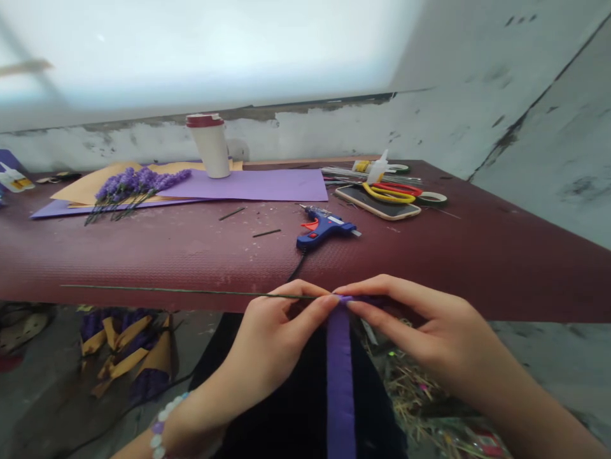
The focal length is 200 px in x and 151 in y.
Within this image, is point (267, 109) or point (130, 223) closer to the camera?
point (130, 223)

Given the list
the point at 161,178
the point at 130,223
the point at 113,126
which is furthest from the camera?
the point at 113,126

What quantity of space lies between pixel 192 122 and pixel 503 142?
104.3 cm

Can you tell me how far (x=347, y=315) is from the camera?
0.183 m

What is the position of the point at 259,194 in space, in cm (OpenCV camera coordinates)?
(-11.0, -10.7, 45.9)

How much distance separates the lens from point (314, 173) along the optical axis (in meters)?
0.578

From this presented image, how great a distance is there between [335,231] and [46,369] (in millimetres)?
1516

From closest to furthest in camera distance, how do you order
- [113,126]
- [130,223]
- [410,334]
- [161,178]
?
[410,334] < [130,223] < [161,178] < [113,126]

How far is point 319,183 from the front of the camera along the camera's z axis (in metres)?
0.516

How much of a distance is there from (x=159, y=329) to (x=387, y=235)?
3.797 feet

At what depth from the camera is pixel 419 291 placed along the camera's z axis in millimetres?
171

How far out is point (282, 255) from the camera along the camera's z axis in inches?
11.79

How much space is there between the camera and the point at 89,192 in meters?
0.393

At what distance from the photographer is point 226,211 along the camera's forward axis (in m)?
0.398

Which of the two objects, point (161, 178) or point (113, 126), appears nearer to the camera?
point (161, 178)

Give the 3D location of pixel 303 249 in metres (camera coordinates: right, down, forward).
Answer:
(-0.006, 0.037, 0.297)

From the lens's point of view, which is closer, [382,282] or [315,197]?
[382,282]

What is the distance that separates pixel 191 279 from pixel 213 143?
0.439 meters

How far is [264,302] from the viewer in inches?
6.49

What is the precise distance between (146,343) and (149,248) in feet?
2.802

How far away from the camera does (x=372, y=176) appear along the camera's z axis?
528 millimetres

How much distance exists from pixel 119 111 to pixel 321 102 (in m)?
0.631

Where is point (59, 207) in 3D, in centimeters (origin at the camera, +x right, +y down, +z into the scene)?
(-57.6, -7.1, 35.9)
